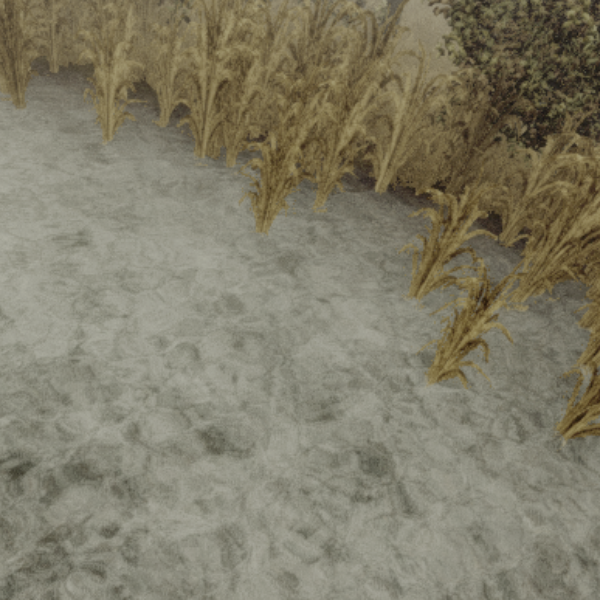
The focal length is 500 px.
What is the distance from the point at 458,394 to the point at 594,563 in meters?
1.43

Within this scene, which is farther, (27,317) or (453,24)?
(453,24)

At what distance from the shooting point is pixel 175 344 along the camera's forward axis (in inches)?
155

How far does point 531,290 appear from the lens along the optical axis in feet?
17.7

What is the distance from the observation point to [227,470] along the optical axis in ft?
10.5

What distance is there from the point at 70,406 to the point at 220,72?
4.06 m

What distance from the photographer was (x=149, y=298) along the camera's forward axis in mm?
4266

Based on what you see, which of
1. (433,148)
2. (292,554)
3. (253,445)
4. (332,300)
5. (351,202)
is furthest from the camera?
(433,148)

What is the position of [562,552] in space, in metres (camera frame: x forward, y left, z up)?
(3.44, -1.69, -1.67)

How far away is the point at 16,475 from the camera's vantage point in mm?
2763

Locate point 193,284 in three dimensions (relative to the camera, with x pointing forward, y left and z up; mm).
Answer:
(4563, 1023, 134)

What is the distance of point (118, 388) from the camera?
3462 millimetres

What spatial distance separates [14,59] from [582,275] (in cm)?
700

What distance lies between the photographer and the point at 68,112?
666 centimetres

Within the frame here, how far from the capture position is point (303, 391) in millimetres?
3915

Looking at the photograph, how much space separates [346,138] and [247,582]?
14.6 feet

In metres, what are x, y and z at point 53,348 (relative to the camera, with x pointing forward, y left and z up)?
(3.58, 1.91, -0.37)

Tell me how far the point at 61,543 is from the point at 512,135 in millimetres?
6864

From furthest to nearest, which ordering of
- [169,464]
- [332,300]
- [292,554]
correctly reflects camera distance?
[332,300] → [169,464] → [292,554]

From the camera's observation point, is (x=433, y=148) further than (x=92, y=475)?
Yes

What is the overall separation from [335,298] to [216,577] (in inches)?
113

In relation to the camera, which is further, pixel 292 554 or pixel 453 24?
pixel 453 24

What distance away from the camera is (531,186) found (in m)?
6.22
